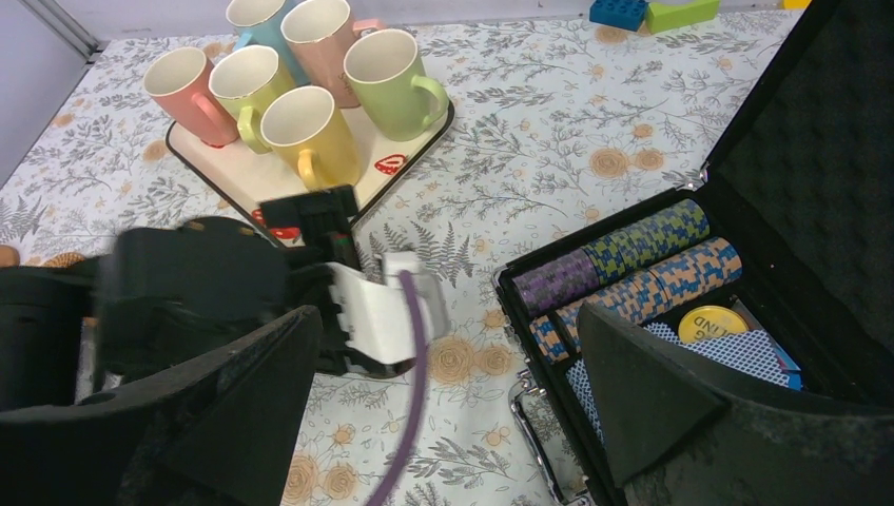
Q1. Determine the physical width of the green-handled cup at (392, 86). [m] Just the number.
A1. 0.077

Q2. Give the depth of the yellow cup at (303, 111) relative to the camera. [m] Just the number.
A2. 0.479

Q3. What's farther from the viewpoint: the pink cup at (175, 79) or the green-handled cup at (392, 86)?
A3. pink cup

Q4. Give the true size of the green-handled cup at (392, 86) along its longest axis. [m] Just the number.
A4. 0.116

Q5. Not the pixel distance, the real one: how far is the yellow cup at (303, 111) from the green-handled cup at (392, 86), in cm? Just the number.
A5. 10.0

